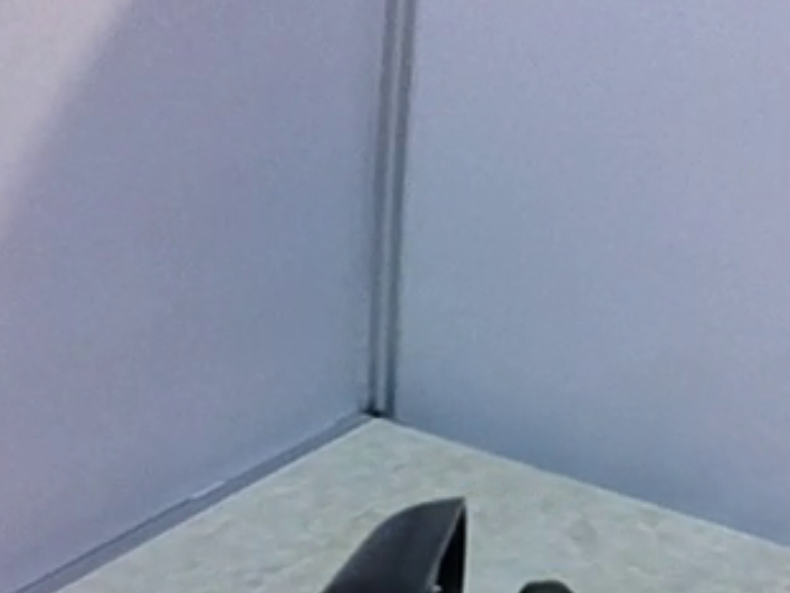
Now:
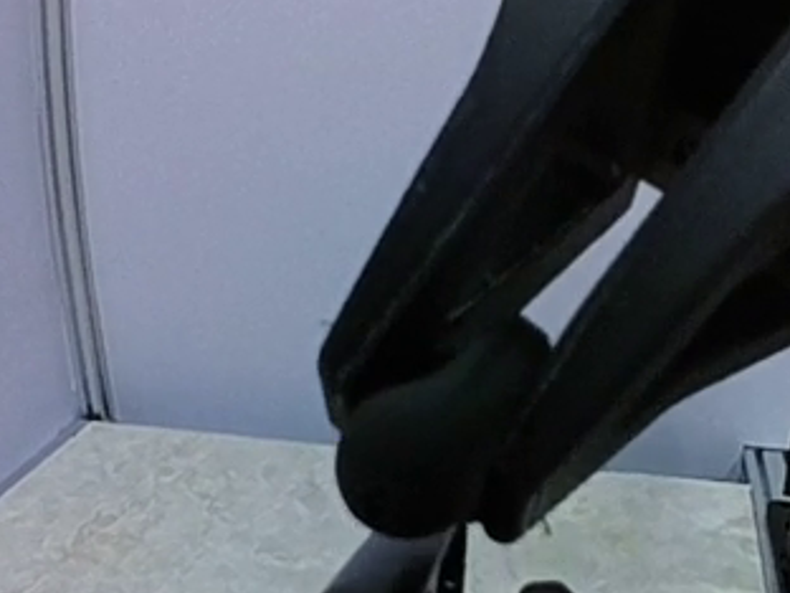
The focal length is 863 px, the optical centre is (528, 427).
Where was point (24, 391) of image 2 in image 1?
[314, 375]
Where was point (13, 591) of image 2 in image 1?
[274, 566]
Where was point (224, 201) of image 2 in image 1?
[546, 233]
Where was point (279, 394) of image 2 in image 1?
[566, 429]
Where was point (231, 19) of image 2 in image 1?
[578, 56]
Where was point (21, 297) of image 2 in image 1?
[328, 286]
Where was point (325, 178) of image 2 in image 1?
[651, 230]
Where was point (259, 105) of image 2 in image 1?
[596, 146]
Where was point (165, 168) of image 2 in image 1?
[492, 190]
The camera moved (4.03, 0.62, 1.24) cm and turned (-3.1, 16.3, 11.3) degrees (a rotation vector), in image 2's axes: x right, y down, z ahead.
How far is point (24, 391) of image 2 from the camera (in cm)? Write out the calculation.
In image 1: (314, 375)
Lens distortion: too large to triangulate
Depth ≈ 80.7 cm
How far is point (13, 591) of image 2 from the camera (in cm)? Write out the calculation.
In image 1: (274, 566)
Lens distortion: too large to triangulate
Depth ≈ 59.7 cm
